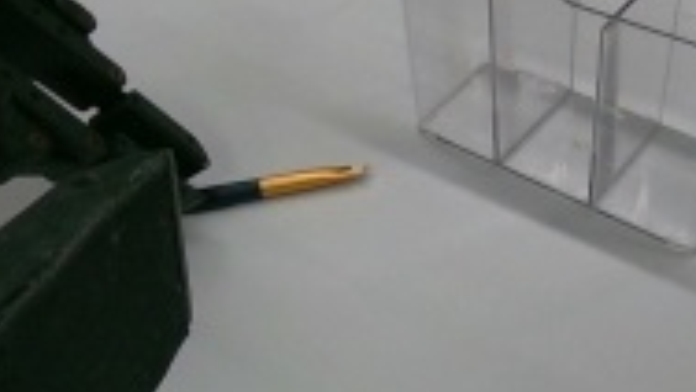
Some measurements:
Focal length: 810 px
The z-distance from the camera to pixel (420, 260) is 282 millimetres.
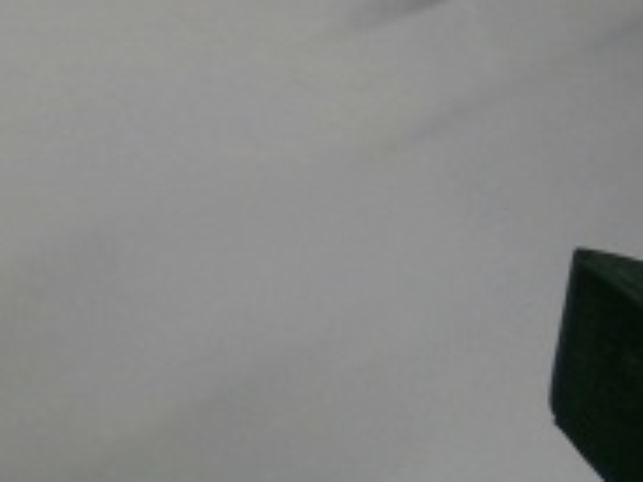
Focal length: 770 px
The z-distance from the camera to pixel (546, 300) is 241 millimetres.
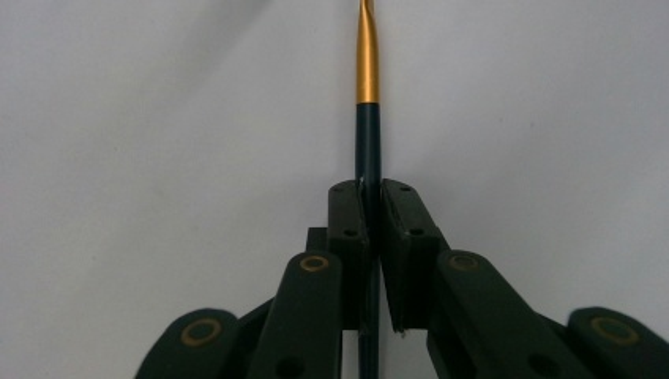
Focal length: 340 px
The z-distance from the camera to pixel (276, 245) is 114 millimetres.
